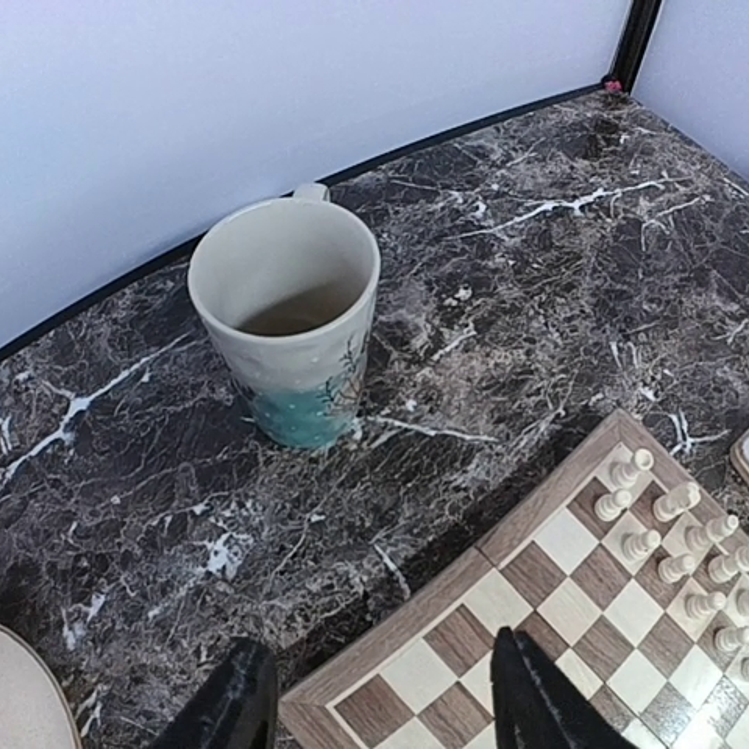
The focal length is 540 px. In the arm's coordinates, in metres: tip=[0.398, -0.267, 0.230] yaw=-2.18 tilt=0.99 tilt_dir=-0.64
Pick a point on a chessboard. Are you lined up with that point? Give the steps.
Chessboard: at (553, 573)
Where the gripper would land, going straight down: (367, 675)
Gap right in the image ~ 0.106 m
Gap up in the image ~ 0.053 m
Image right, in the arm's axes = (cos(yaw), sin(yaw)) = (cos(-2.18), sin(-2.18)) = (-0.572, -0.820)
Image up, in the arm's axes = (-sin(yaw), cos(yaw)) = (0.820, -0.572)
Move = gap right * image right + gap up * image up = 0.106 * (-0.572, -0.820) + 0.053 * (0.820, -0.572) = (-0.017, -0.117) m
New position = tip + move = (0.398, -0.267) + (-0.017, -0.117) = (0.381, -0.384) m
Distance to move = sqrt((-0.017)**2 + (-0.117)**2) = 0.118 m
Lined up (within 0.02 m)? 0.118 >= 0.02, so no
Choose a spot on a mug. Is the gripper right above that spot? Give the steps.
Mug: at (283, 273)
Where the gripper would land, going straight down: (367, 675)
Gap right in the image ~ -0.050 m
Gap up in the image ~ 0.209 m
Image right, in the arm's axes = (cos(yaw), sin(yaw)) = (cos(-2.18), sin(-2.18)) = (-0.572, -0.820)
Image up, in the arm's axes = (-sin(yaw), cos(yaw)) = (0.820, -0.572)
Move = gap right * image right + gap up * image up = -0.050 * (-0.572, -0.820) + 0.209 * (0.820, -0.572) = (0.200, -0.079) m
New position = tip + move = (0.398, -0.267) + (0.200, -0.079) = (0.598, -0.346) m
Distance to move = sqrt(0.200**2 + (-0.079)**2) = 0.215 m
Lined up (within 0.02 m)? 0.215 >= 0.02, so no
